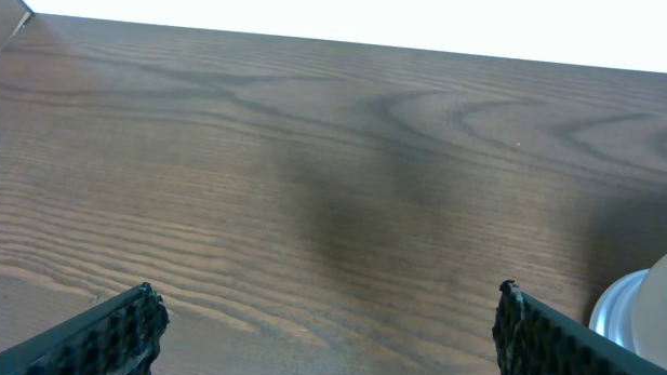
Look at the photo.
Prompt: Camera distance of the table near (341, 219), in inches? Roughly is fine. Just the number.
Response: 13

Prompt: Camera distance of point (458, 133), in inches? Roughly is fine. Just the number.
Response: 15

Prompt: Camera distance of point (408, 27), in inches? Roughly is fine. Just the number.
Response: 16

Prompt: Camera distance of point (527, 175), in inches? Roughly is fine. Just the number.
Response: 14

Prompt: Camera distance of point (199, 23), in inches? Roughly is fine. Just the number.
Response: 18

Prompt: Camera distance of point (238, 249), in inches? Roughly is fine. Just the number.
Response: 13

